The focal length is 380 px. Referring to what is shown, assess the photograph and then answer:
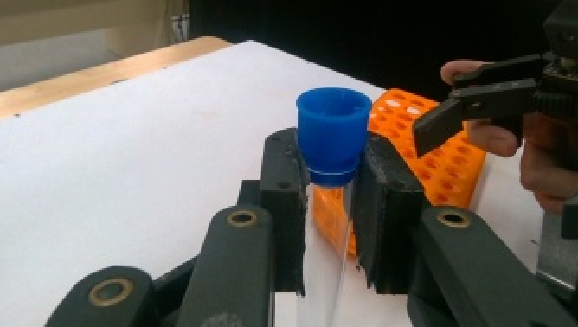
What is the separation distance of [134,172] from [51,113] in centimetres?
14.8

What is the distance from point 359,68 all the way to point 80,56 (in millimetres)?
1625

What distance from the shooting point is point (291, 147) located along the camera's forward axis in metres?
0.097

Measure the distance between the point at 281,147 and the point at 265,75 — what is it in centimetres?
48.3

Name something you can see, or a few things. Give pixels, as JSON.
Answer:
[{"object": "clear test tube", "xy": [324, 269]}]

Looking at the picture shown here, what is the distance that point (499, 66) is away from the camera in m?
0.245

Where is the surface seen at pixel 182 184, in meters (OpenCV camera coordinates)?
(-0.097, 0.019, 0.343)

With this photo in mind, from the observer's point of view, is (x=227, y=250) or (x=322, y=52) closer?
(x=227, y=250)

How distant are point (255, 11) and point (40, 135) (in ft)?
4.041

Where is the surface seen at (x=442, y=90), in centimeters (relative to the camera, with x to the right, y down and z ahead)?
(44.5, -21.2, 108.9)

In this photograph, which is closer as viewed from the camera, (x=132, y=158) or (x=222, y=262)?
(x=222, y=262)

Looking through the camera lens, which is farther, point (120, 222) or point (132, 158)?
point (132, 158)

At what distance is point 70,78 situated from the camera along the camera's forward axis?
51.4 cm

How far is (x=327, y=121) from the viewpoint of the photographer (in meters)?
0.088

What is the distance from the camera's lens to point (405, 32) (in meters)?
1.096

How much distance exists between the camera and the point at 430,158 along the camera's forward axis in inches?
13.44

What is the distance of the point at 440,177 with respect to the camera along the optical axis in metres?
0.318

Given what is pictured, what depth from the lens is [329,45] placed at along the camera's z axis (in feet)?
4.240
